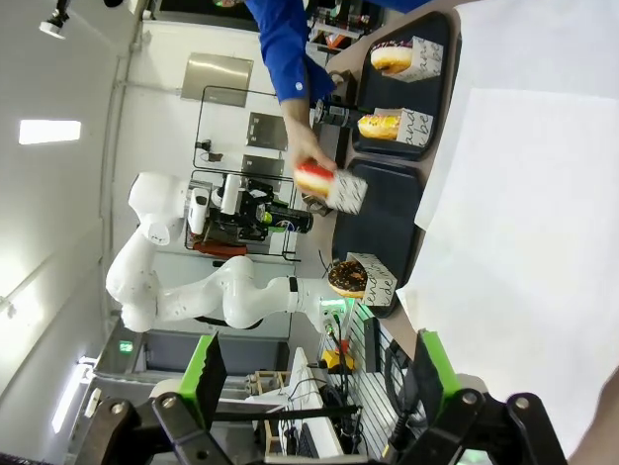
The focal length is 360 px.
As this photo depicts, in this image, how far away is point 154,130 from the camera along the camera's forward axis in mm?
3724

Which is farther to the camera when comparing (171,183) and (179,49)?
(179,49)

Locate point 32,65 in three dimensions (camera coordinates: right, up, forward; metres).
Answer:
(-2.130, 1.295, 1.933)

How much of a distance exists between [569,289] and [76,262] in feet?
12.467

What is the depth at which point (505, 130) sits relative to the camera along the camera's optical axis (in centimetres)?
34.3

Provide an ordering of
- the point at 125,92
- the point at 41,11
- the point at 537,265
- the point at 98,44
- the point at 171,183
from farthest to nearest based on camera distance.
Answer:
the point at 125,92 → the point at 98,44 → the point at 41,11 → the point at 171,183 → the point at 537,265

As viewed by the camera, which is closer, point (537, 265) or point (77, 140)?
point (537, 265)

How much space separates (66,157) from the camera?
8.969ft

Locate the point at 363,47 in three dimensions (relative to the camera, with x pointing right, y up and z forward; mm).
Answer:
(136, 468, 820)

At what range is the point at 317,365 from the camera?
1205 mm

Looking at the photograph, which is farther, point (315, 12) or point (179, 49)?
point (179, 49)

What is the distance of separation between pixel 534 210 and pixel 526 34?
0.660 ft

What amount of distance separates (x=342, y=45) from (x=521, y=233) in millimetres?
2876

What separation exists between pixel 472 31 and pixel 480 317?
36.2 centimetres

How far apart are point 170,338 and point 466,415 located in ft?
15.377

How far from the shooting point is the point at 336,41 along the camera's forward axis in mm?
2582

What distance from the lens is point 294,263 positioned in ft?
14.109

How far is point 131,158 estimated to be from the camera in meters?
3.731

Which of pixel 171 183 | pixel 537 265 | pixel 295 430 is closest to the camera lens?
pixel 537 265

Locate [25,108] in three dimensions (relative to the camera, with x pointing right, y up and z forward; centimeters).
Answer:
(-215.4, 95.4, 198.0)

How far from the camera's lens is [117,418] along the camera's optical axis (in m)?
0.080

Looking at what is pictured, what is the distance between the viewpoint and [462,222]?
40.6 centimetres

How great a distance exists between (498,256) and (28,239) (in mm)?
3083
